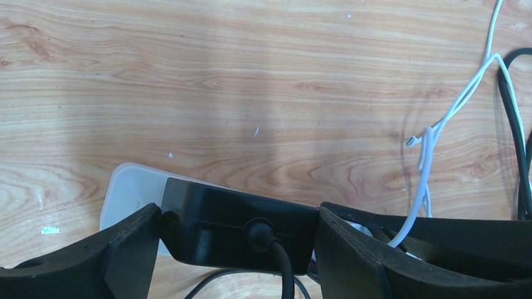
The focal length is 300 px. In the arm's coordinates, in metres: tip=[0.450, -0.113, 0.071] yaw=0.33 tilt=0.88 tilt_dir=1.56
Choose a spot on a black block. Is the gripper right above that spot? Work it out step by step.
Black block: pixel (217, 228)
Where the gripper would land: (237, 209)
Gap right in the image ≈ -0.019 m
Gap up in the image ≈ -0.002 m
Image right, in the arm's axes = (cos(yaw), sin(yaw)) = (cos(0.33), sin(0.33)) = (0.946, 0.324)
Image up, in the arm's axes = (-sin(yaw), cos(yaw)) = (-0.324, 0.946)
Move = gap right · image right + gap up · image up = -0.019 · (0.946, 0.324) + (-0.002) · (-0.324, 0.946) = (-0.017, -0.008) m
Goal = tip + move = (0.450, -0.113) + (-0.017, -0.008) = (0.433, -0.121) m
Distance to move = √((-0.017)² + (-0.008)²) = 0.019 m
Lined up (within 0.02 m)? 0.019 < 0.02, so yes
